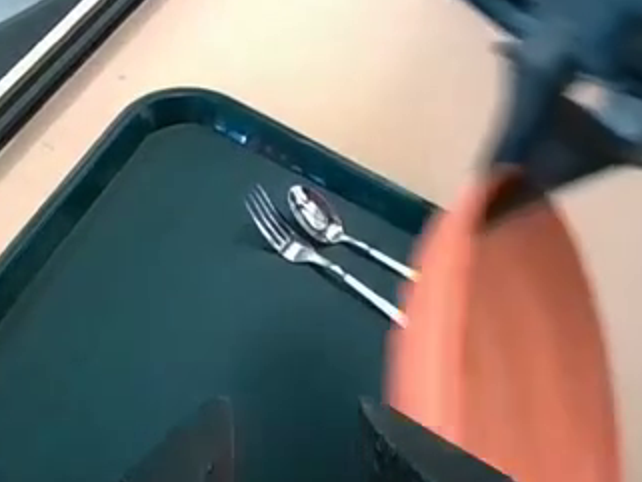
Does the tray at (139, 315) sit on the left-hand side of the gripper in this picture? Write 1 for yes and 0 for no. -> 1
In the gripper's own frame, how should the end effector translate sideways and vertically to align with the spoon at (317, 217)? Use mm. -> right 52; down 48
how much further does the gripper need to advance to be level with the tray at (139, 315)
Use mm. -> 351
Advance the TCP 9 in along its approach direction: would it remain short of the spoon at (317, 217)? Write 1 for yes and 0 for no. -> 1
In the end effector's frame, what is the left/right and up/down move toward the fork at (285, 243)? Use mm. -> right 26; down 66
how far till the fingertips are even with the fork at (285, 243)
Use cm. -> 39.5
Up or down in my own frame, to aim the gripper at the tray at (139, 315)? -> down
